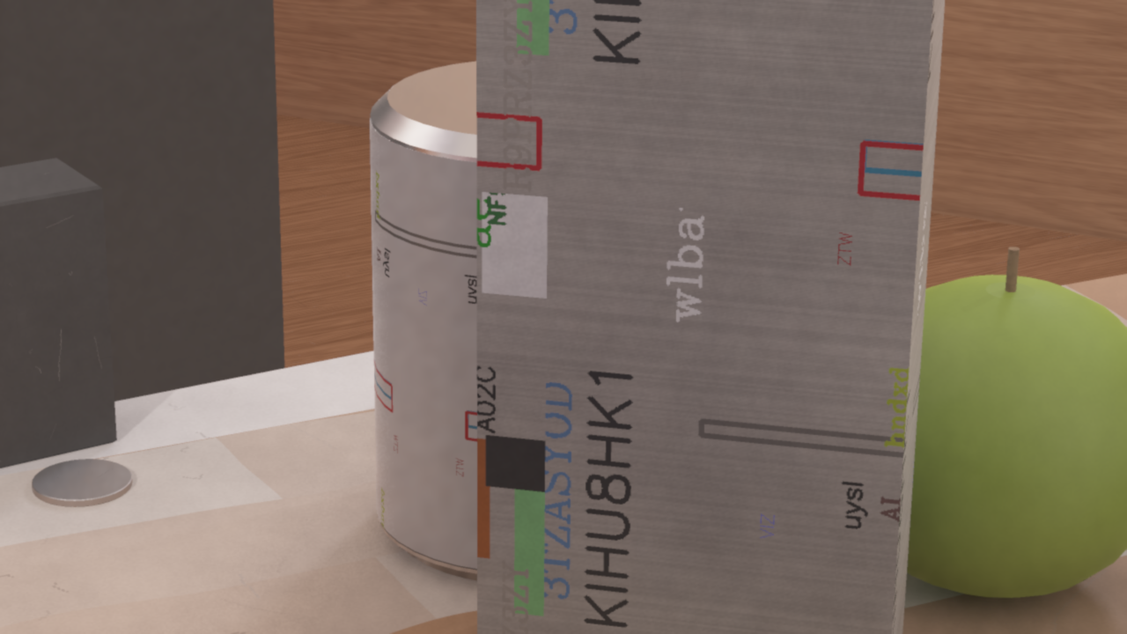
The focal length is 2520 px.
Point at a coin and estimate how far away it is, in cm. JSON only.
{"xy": [82, 482], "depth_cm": 64.0}
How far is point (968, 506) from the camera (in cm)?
55.5
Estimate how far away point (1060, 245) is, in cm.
320.7
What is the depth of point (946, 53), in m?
3.243
